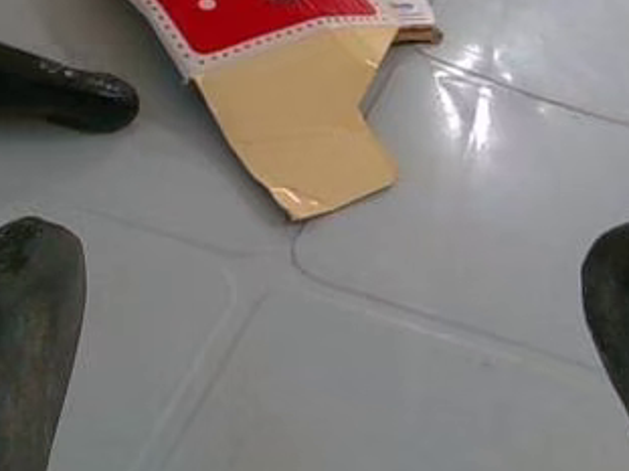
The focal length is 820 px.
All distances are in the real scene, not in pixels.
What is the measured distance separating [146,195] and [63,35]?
6.7 centimetres

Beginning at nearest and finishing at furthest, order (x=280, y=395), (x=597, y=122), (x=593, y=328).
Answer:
(x=593, y=328), (x=280, y=395), (x=597, y=122)

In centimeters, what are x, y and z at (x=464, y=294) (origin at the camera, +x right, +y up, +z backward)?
(3.6, -1.4, -20.6)

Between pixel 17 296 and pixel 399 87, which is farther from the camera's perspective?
pixel 399 87

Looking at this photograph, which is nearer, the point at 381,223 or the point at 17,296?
the point at 17,296

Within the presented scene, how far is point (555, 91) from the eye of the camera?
0.908 feet

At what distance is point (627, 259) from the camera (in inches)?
3.80

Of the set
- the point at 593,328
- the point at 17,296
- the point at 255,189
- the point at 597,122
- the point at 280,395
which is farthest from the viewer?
the point at 597,122

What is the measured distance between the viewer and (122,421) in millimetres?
164

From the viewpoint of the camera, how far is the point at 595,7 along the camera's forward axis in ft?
1.070

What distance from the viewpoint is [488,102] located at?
0.264 metres

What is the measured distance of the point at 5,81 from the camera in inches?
8.10

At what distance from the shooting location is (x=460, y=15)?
0.298 metres

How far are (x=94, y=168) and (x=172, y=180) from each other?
0.020m

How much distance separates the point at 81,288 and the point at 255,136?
0.424ft

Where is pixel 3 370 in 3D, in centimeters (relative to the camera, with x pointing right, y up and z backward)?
(-2.7, -1.2, -7.1)

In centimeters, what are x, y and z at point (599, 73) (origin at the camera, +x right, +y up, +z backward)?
(9.9, 5.7, -29.1)

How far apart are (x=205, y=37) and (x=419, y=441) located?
137 millimetres

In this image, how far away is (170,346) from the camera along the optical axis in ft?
0.583

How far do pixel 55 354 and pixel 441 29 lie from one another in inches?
9.03

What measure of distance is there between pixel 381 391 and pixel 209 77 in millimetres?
105

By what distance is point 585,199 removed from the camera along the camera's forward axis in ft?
0.791

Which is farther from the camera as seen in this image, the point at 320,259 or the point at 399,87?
the point at 399,87
